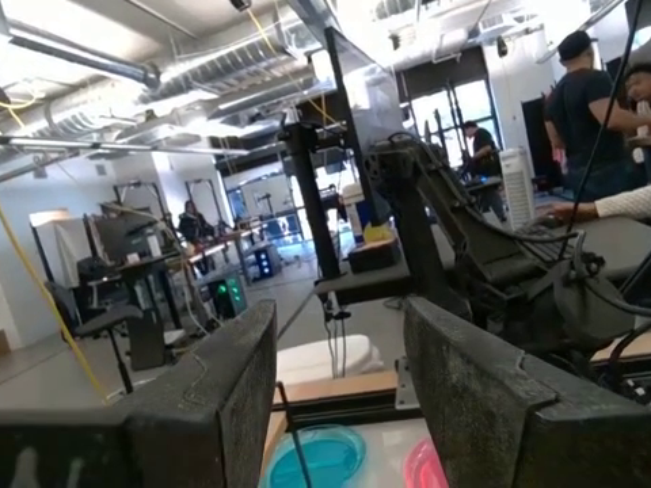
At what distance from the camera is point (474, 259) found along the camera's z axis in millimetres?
494

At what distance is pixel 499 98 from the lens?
5256 millimetres

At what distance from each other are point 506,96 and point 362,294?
5.021 metres

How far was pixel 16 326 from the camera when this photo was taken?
5008mm

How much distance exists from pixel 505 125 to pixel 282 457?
17.583 ft

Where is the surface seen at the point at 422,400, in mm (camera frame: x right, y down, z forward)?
(21, 34, 96)

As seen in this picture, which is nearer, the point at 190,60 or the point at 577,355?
the point at 577,355

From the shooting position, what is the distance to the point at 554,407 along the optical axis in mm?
59

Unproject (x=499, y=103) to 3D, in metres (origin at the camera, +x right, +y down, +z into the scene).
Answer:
(2.031, -1.643, 5.254)

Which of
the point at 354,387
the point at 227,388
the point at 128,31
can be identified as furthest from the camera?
the point at 128,31

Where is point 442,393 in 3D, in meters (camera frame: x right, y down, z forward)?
(0.022, 0.029, 0.085)

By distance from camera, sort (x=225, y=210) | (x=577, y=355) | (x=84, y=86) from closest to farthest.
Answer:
(x=577, y=355), (x=84, y=86), (x=225, y=210)

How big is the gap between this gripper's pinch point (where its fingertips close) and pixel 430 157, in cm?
50.8

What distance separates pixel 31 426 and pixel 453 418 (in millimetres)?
69

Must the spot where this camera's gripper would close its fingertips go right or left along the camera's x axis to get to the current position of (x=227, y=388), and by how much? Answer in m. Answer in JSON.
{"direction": "left", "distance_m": 0.018}

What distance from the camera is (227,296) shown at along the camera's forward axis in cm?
484.6

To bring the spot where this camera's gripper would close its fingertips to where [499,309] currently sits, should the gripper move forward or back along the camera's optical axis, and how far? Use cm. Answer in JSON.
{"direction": "forward", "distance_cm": 35.8}

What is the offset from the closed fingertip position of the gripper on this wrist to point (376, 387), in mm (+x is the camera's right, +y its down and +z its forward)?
(85, 233, 668)

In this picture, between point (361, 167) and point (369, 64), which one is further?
point (369, 64)

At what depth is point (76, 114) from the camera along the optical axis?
4.307m

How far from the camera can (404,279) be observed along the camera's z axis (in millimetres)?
1001

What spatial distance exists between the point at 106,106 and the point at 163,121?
90.1 centimetres

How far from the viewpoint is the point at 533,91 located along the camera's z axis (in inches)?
207.53

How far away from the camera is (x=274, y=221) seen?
5266 millimetres

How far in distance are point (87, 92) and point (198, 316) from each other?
8.322 feet

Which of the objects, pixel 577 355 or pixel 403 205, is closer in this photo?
pixel 577 355

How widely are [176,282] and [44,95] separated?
231.8cm
